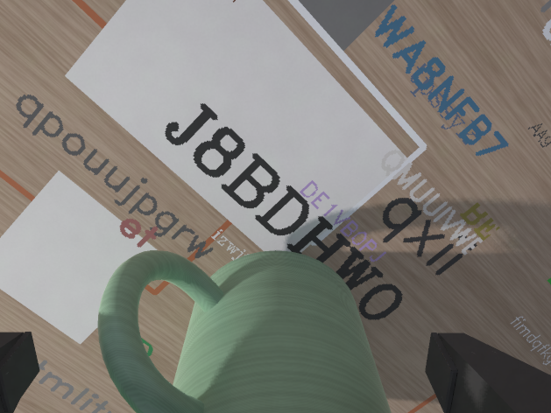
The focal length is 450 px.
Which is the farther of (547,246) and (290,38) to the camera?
(547,246)

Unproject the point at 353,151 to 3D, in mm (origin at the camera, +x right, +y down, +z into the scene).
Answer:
(30, -21, 170)

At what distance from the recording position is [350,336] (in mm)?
147

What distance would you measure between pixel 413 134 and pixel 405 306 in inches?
3.01

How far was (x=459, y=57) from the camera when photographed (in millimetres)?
158

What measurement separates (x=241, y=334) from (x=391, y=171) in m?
0.085

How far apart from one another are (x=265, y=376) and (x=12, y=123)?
0.421 feet

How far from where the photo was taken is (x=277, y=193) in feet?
0.575

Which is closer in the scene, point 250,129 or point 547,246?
point 250,129

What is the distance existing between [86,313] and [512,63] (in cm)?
19.6

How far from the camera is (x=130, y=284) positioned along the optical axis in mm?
123

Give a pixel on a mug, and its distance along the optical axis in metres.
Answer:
(244, 339), 0.133 metres

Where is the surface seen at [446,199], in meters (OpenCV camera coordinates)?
(0.068, -0.003, 0.177)

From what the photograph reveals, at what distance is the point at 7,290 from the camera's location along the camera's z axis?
18.9cm

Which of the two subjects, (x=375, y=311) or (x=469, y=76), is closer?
(x=469, y=76)

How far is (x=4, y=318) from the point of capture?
19.4 centimetres

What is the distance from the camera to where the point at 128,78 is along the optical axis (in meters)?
0.158

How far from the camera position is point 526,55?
0.158 m
